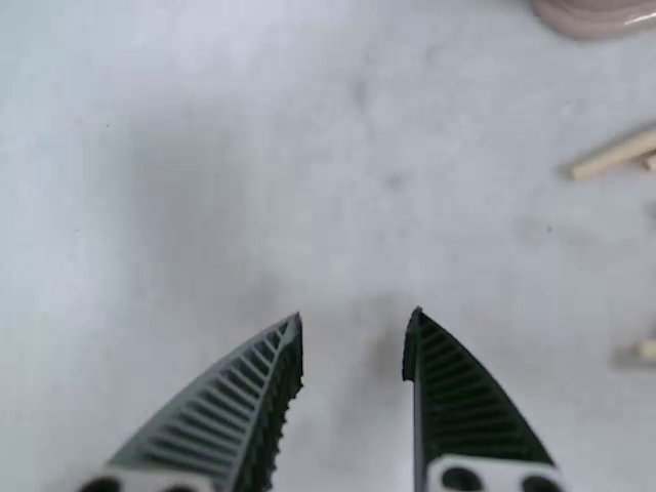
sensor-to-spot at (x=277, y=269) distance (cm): 18
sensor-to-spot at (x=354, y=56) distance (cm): 18
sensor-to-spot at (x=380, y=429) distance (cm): 16
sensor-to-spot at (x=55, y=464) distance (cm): 21
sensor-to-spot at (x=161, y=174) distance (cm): 20
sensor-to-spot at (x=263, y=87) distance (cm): 19
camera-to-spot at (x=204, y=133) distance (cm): 19
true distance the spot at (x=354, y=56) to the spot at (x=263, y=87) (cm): 4
